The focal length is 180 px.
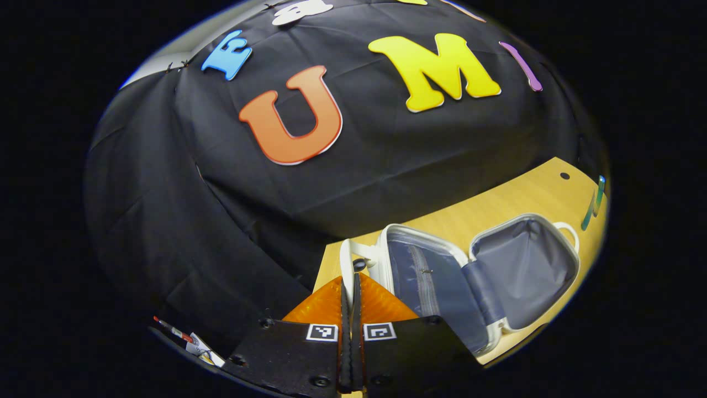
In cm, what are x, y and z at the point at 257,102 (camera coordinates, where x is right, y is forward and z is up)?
(-26.7, 36.3, 31.3)

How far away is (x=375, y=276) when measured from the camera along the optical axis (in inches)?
6.39

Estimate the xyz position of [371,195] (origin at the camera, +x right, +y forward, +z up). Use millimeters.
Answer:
(48, 454, 15)

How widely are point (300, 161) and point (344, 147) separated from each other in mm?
123

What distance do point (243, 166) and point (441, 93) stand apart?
22.65 inches

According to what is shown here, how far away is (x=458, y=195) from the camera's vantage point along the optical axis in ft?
1.402

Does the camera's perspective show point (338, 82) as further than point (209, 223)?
No

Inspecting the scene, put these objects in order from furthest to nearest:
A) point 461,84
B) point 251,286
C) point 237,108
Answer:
1. point 251,286
2. point 237,108
3. point 461,84

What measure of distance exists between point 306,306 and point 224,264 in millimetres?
563

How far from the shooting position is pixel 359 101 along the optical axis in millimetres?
340

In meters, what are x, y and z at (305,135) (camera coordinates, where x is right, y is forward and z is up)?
(-0.119, 0.394, 0.185)

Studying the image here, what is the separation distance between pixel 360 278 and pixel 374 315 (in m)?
0.054

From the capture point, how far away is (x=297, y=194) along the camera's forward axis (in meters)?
0.475

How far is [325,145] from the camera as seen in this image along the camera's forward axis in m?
0.401

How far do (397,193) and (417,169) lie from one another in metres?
0.089

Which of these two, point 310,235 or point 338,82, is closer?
point 338,82

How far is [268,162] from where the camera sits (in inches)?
17.49

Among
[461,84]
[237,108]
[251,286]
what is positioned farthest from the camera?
[251,286]

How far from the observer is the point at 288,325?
0.060 m

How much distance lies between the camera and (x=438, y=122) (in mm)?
332

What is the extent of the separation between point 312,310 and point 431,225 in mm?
444

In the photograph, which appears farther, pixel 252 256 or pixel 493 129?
pixel 252 256

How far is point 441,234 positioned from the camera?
0.416 metres
